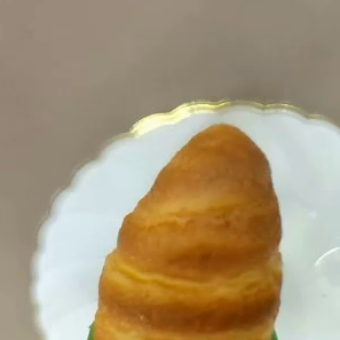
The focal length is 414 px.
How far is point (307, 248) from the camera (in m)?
0.190
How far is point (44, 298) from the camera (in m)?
0.221
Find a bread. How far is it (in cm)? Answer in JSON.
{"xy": [190, 281], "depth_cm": 10.6}
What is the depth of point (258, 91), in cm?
17.4
